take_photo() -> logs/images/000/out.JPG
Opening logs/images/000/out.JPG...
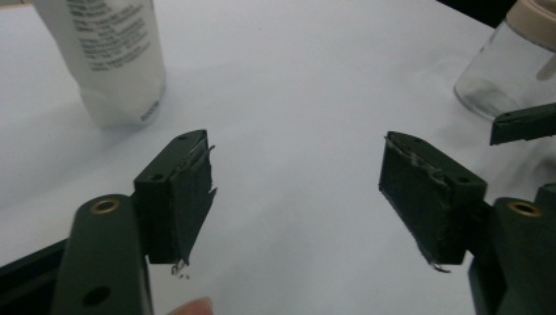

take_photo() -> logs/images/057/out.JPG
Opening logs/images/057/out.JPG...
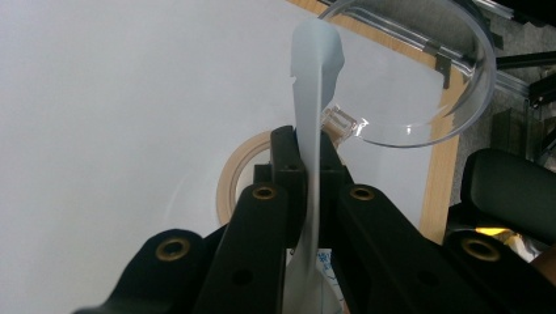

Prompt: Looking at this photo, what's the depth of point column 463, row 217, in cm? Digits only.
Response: 36.9

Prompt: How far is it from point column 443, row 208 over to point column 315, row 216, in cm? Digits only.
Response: 26.8

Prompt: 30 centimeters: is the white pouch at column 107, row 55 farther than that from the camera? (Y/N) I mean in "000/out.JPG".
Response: N

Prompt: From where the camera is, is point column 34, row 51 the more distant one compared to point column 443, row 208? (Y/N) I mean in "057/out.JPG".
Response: N

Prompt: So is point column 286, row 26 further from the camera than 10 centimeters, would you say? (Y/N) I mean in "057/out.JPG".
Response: Y

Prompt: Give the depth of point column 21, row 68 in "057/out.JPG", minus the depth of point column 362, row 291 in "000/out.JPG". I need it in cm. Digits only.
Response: 8.3

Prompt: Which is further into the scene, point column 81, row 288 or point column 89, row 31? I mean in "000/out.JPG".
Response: point column 89, row 31

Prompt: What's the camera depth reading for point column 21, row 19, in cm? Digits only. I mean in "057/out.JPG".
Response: 24.8

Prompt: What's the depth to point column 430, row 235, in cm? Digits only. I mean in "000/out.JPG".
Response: 8.0

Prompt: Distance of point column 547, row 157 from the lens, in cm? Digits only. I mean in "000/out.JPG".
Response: 26.0

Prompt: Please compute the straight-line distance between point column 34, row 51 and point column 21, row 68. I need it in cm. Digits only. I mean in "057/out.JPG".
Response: 1.8

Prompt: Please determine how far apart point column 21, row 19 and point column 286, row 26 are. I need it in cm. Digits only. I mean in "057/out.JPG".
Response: 24.2

